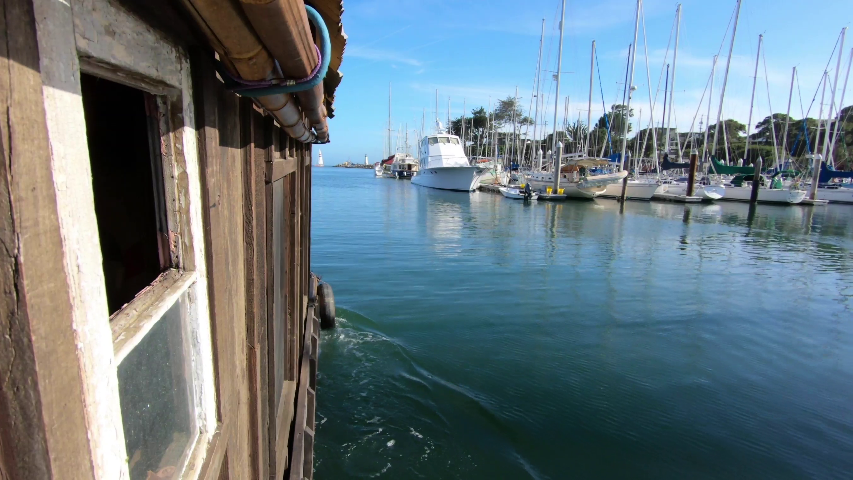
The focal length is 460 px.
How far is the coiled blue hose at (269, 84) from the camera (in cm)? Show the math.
Opposite edges: (227, 89), (326, 24)
Physical size ≈ 37.5 cm
Apparent size = √((326 − 227)² + (89 − 24)²) = 118 px
Depth = focal length × physical size ÷ apparent size = 460 × 37.5 ÷ 118 = 146.2 cm
